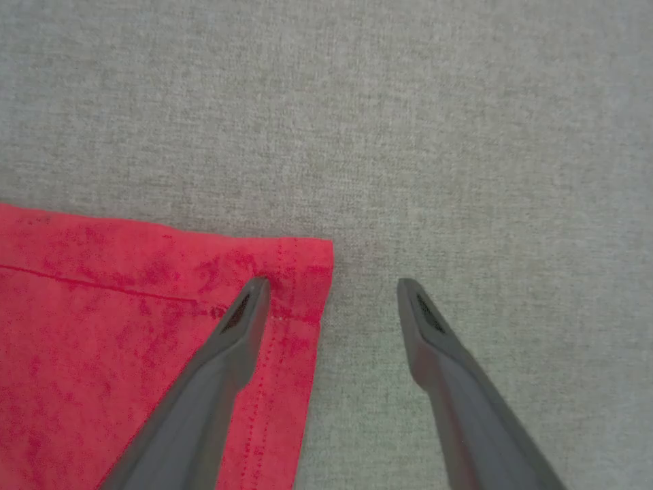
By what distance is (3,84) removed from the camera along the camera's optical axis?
113 millimetres

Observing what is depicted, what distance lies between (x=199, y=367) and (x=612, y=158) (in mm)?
173

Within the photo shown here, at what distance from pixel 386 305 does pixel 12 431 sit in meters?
0.129

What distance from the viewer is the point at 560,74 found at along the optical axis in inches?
5.35

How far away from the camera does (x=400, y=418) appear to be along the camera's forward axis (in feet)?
0.400

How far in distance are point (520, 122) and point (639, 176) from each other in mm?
60

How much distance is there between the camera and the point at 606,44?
0.141 meters

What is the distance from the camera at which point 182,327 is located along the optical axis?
0.111 metres

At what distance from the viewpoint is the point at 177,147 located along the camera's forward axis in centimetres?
11.7

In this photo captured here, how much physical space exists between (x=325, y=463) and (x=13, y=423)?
0.103m

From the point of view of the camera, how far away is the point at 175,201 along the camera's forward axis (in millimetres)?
115

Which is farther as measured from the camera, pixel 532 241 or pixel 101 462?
pixel 532 241

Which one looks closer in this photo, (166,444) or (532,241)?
(166,444)

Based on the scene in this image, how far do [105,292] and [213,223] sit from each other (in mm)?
40

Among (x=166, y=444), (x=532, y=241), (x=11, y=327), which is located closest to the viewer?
(x=166, y=444)

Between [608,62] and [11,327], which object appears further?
[608,62]

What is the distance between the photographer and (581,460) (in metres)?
0.131

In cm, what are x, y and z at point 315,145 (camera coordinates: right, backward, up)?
(-0.4, -12.1, 3.6)

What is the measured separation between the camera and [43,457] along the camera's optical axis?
4.15 inches

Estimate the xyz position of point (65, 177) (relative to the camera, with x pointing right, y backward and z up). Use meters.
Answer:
(-0.088, -0.113, 0.023)

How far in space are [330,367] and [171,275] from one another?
0.204ft

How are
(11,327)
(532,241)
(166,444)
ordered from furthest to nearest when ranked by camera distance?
(532,241) → (11,327) → (166,444)

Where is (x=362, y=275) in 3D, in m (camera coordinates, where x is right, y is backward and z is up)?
(0.013, -0.121, -0.011)
